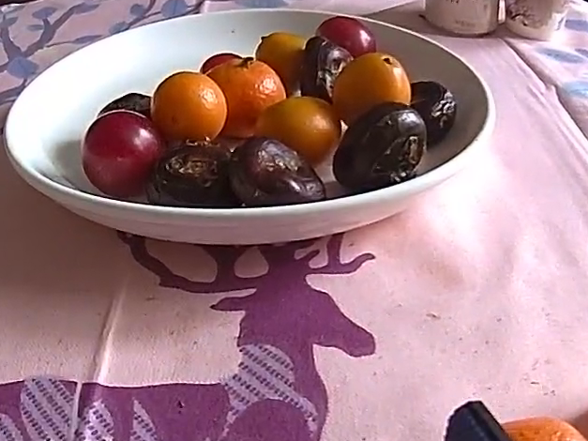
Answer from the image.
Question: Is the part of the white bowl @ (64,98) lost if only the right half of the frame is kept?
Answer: Yes.

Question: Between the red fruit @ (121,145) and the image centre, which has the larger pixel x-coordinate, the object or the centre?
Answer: The centre.

